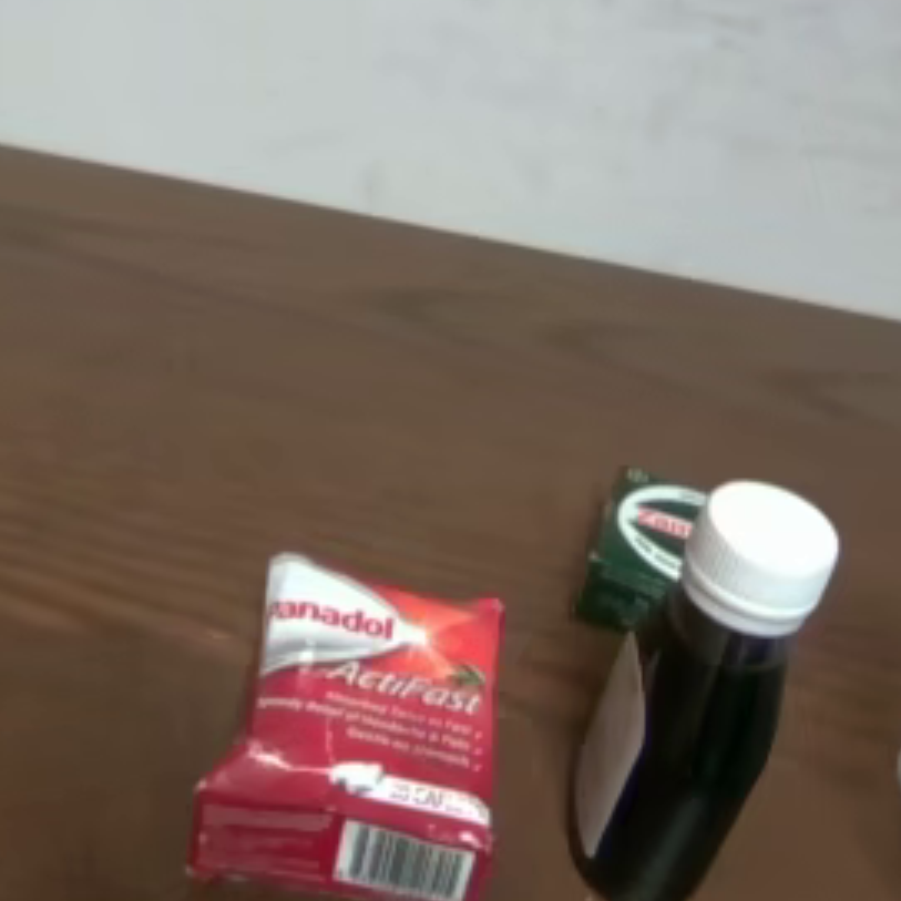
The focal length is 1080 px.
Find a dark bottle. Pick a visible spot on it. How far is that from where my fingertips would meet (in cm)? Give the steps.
Where the fingertips would meet: at (372, 771), depth ~ 9.5 cm
Dark bottle: at (686, 713), depth ~ 24.0 cm
Ahead = object depth - fingertip depth = 24.0 - 9.5 = 14.5 cm
Right of the fingertips ~ 6.9 cm
Down from the fingertips ~ 3.8 cm
Distance = sqrt(ahead**2 + right**2 + down**2) = sqrt(14.5**2 + 6.9**2 + 3.8**2) = 16.5 cm
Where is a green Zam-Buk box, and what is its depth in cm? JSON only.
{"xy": [633, 563], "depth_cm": 35.3}
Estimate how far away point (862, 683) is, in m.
0.360
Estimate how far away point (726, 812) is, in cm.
25.2
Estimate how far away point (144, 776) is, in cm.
28.7
